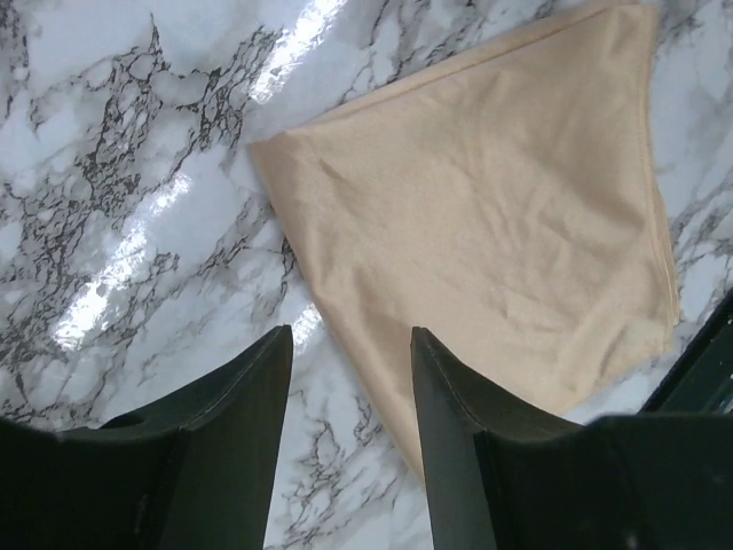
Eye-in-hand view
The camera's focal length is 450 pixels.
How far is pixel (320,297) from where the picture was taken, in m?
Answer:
0.253 m
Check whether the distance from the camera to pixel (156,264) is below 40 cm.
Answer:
Yes
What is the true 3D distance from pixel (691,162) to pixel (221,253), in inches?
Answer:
12.9 in
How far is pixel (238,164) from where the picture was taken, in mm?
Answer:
226 mm
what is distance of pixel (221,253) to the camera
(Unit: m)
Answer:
0.233 m
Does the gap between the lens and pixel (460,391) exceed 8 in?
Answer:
No
